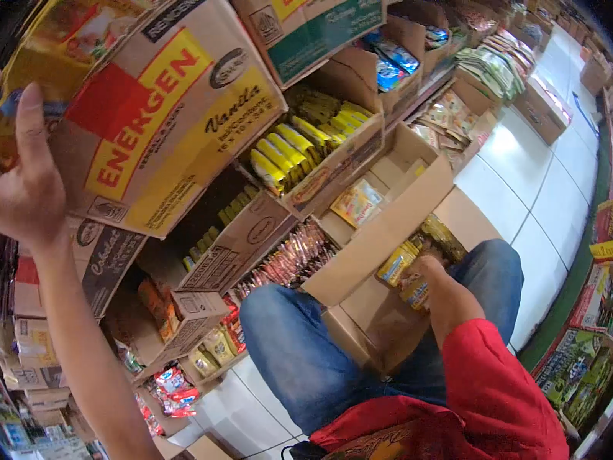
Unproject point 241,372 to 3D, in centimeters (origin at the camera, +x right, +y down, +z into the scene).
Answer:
(-23.7, 51.7, 72.8)

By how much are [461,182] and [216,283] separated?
82.0 centimetres

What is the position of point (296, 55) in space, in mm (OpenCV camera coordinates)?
(-10, -201, 217)

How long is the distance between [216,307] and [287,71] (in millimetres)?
531

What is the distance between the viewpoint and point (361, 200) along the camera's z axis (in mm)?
707

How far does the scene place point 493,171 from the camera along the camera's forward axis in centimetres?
66.2

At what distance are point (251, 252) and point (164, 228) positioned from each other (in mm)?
351

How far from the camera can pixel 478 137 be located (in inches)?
22.54

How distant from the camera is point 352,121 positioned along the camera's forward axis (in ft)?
1.640

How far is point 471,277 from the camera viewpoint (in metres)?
0.370

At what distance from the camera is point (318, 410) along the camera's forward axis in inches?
13.93

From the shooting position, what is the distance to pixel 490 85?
49.3 centimetres

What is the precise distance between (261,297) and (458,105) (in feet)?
3.043

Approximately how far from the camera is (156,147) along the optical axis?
159mm

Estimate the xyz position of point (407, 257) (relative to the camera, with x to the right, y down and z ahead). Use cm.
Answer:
(27.7, 7.3, 60.4)

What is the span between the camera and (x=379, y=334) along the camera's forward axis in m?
0.622
